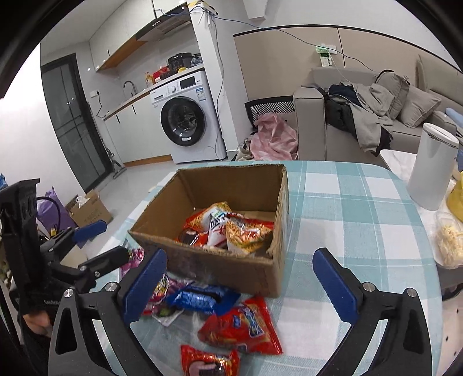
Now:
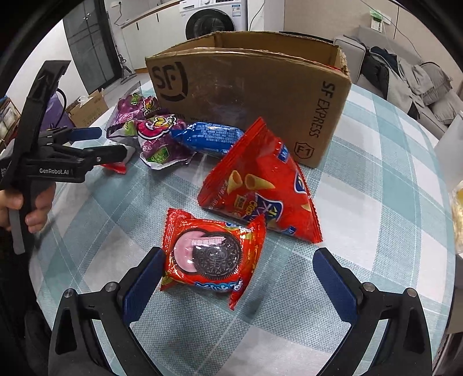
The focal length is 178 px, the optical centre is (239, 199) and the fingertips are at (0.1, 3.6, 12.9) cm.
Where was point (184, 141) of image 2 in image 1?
[178, 304]
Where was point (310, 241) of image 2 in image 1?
[274, 353]
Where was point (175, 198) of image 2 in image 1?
[183, 335]
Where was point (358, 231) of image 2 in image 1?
[315, 335]
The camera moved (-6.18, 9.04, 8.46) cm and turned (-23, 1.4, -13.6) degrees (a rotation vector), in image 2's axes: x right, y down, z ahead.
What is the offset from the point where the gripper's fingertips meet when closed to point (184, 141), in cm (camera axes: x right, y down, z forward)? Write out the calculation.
Same point in image 1: (178, 304)
Lens distortion: too large to triangulate
Estimated depth ≈ 16.2 cm
Right of the camera ≈ -5.4 cm
Down from the camera ≈ -5.8 cm
Offset = (right, down, depth) - fingertips = (-5.4, -5.8, 16.2) - (0.1, 3.6, 12.9) = (-5.5, -9.4, 3.3) cm
Is that point where the fingertips would close? no
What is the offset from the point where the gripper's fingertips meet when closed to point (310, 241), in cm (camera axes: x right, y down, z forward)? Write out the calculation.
Same point in image 1: (274, 353)
Lens distortion: too large to triangulate
Estimated depth ≈ 14.4 cm
Right of the camera ≈ 6.2 cm
Down from the camera ≈ 3.6 cm
Offset = (right, down, depth) - fingertips = (6.2, 3.6, 14.4) - (0.1, 3.6, 12.9) = (6.1, 0.0, 1.5) cm
Is that point where the fingertips would close? no
